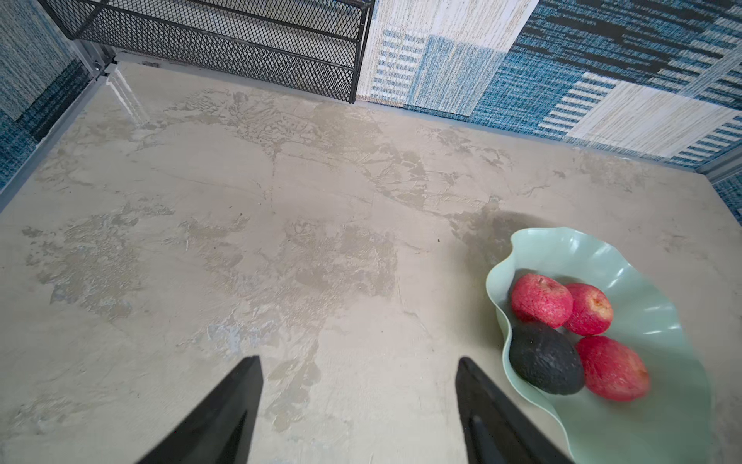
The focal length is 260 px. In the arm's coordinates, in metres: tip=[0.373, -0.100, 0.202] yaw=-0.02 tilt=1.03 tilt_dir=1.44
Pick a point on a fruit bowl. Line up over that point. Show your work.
Fruit bowl: at (655, 429)
Where the gripper would land: (319, 388)
Offset right in the picture ≈ 0.319 m
Offset up in the picture ≈ -0.033 m
Picture right, in the arm's axes = (cos(yaw), sin(yaw)) = (cos(-0.02), sin(-0.02)) = (1.000, -0.020)
Picture up, in the arm's axes = (-sin(yaw), cos(yaw)) = (0.020, 1.000)
Move = offset right × picture right + offset up × picture up = 0.319 × (1.000, -0.020) + (-0.033) × (0.020, 1.000) = (0.318, -0.039) m
Goal = tip + move = (0.373, -0.100) + (0.318, -0.039) = (0.691, -0.139) m
Distance to move = √(0.318² + (-0.039)²) = 0.320 m
Lined up before the move (within 0.02 m)? 0.320 ≥ 0.02, so no
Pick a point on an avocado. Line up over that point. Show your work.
Avocado: at (545, 360)
Where the gripper would land: (319, 388)
Offset right in the picture ≈ 0.200 m
Offset up in the picture ≈ 0.019 m
Picture right, in the arm's axes = (cos(yaw), sin(yaw)) = (cos(-0.02), sin(-0.02)) = (1.000, -0.020)
Picture up, in the arm's axes = (-sin(yaw), cos(yaw)) = (0.020, 1.000)
Move = offset right × picture right + offset up × picture up = 0.200 × (1.000, -0.020) + 0.019 × (0.020, 1.000) = (0.200, 0.015) m
Goal = tip + move = (0.373, -0.100) + (0.200, 0.015) = (0.573, -0.085) m
Distance to move = √(0.200² + 0.015²) = 0.201 m
Lined up before the move (within 0.02 m)? 0.201 ≥ 0.02, so no
